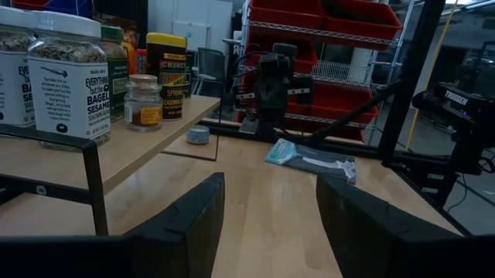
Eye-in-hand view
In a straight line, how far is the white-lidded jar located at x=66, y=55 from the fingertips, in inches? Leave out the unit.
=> 7
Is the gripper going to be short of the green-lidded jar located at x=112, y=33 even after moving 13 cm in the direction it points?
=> yes
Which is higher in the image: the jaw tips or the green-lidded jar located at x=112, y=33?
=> the green-lidded jar located at x=112, y=33
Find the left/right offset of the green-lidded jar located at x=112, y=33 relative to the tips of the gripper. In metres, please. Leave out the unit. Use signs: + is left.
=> +0.16
